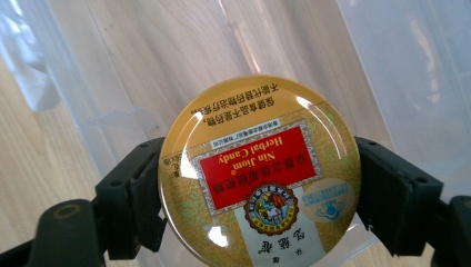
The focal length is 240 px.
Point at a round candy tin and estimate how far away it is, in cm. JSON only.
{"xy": [259, 164], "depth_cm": 7.8}
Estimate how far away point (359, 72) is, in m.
0.227
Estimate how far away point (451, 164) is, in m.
0.245
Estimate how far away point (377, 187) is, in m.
0.075
